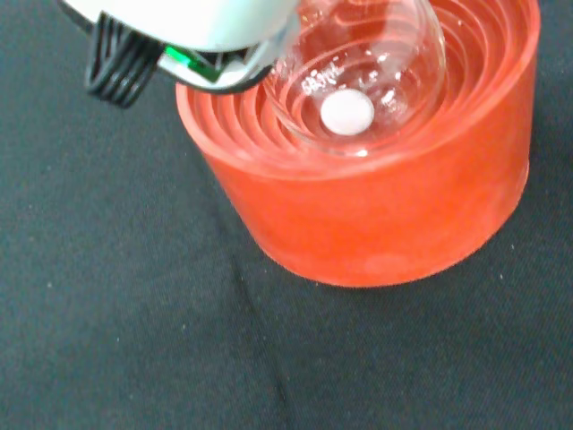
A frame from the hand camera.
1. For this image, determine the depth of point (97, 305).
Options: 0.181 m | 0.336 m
0.181 m
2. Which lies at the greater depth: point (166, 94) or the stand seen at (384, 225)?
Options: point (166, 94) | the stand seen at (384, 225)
point (166, 94)
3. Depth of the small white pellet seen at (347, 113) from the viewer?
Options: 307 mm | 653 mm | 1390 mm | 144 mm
144 mm
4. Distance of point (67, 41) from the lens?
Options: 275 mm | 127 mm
275 mm
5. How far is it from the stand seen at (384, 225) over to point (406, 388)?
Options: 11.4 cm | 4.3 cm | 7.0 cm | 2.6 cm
4.3 cm
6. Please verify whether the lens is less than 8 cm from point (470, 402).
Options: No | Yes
No
